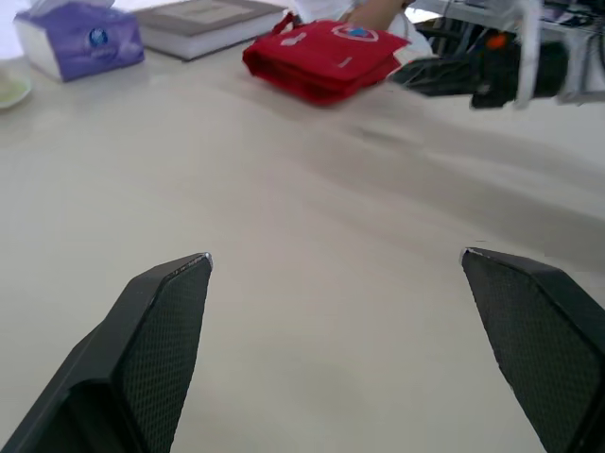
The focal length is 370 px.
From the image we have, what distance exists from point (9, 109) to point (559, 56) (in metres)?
0.538

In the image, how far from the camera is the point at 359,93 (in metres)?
0.487

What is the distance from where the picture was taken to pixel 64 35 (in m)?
0.441

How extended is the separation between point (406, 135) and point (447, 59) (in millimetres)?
87

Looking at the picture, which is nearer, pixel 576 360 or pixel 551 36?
pixel 576 360

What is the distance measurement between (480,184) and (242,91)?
0.305 metres

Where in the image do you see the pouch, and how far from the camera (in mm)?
(326, 58), 450 mm

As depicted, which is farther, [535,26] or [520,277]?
[535,26]

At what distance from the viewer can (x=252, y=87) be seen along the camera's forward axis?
0.481 metres

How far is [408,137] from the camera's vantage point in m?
0.401

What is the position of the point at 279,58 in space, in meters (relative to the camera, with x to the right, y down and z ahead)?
(-0.032, -0.202, 0.444)

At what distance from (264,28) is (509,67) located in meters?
0.483

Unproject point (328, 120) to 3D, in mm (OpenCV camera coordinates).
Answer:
(26, -121, 422)

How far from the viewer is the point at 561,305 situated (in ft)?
0.216

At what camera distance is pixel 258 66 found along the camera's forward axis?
47.3 cm

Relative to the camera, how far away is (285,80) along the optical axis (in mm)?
468

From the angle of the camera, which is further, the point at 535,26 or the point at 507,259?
the point at 535,26

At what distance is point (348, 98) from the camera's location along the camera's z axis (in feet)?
1.555
